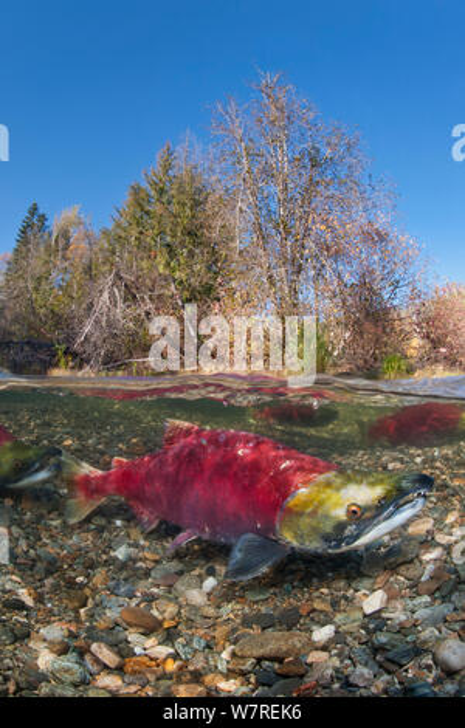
Estimate how far the spot at pixel (154, 497) lies from the pebble located at (273, 645) in the physical scene.
A. 74 centimetres
B. 44 centimetres
C. 27 centimetres
D. 16 centimetres
C
Can you tell how far the pebble located at (273, 645) is from the camera?
A. 77 centimetres
B. 53 centimetres
C. 112 centimetres
A
How much larger is the depth of the spot at pixel (154, 497) than that of the spot at pixel (289, 522)?
A. 6 centimetres
B. 10 centimetres
C. 4 centimetres
D. 18 centimetres
D
Tell me how far into the scene the spot at pixel (321, 524) sits, measured from the camera.
A. 75 centimetres
B. 53 centimetres
A
Estimate the distance from the camera to the spot at pixel (272, 460).
A. 57 centimetres
B. 83 centimetres
B
Between the spot at pixel (289, 522) and the spot at pixel (272, 460), how far is it?
A. 9 centimetres
B. 5 centimetres
A
